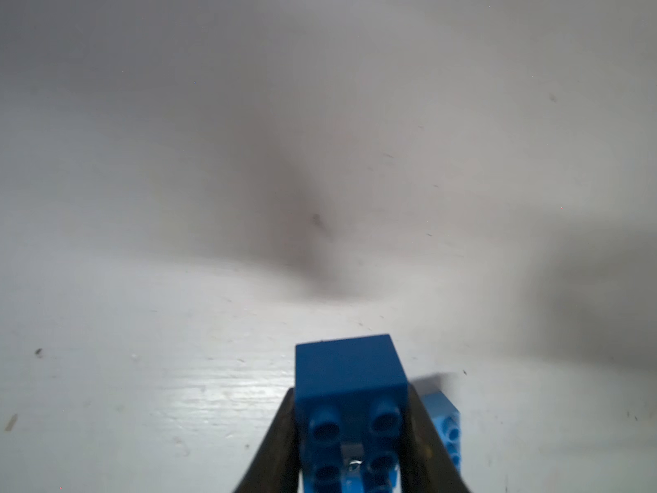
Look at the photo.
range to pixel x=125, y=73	12.3 centimetres
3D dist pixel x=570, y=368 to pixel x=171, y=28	30.3 centimetres
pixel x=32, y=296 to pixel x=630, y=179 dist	34.7 centimetres
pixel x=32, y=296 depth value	12.8 centimetres
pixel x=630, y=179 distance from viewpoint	17.8 centimetres
